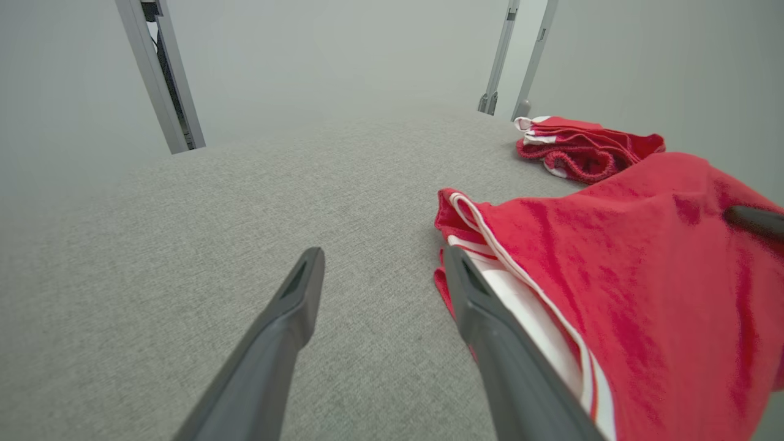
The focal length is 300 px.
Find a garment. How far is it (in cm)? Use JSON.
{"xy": [584, 150], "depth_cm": 30.8}
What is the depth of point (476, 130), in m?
0.417
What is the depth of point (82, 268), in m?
0.171
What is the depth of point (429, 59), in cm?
85.3
